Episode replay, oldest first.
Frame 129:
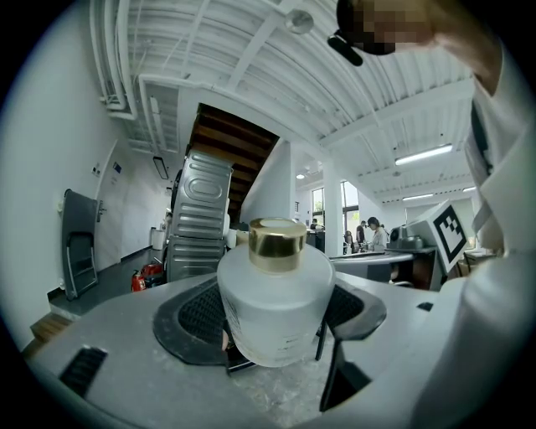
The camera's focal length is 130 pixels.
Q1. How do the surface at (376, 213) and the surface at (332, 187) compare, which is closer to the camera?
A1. surface at (332, 187)

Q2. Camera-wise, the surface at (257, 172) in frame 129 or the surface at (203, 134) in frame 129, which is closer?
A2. surface at (203, 134) in frame 129

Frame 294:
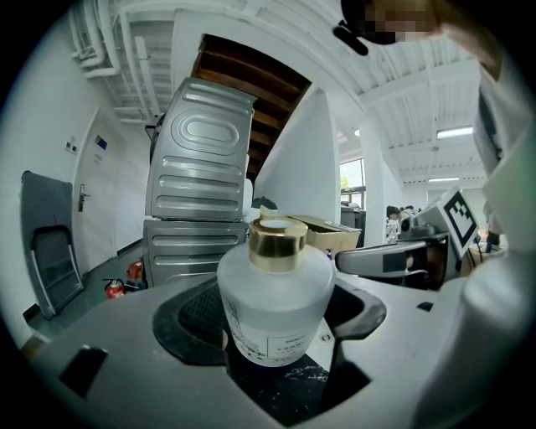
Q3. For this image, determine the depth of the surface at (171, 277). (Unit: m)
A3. 0.46

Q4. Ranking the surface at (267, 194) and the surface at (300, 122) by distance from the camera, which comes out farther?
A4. surface at (267, 194)

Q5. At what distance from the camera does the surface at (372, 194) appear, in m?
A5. 1.37

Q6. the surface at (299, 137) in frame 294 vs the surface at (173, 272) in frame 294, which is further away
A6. surface at (299, 137) in frame 294

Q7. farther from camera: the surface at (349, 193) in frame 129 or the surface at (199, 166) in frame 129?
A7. surface at (349, 193) in frame 129

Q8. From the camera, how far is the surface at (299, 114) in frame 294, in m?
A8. 1.41

